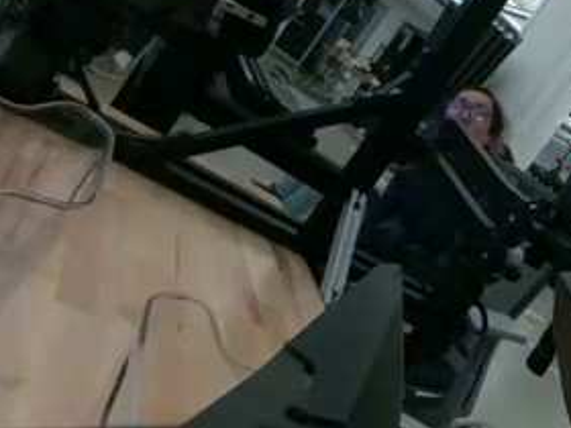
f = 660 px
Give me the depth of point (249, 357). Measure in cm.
48.7 centimeters
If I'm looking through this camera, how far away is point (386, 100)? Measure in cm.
57.6 centimeters
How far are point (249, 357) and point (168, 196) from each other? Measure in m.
0.212 meters
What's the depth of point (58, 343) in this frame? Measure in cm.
39.6 centimeters
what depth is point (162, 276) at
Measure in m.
0.518 meters
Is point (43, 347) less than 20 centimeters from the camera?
no
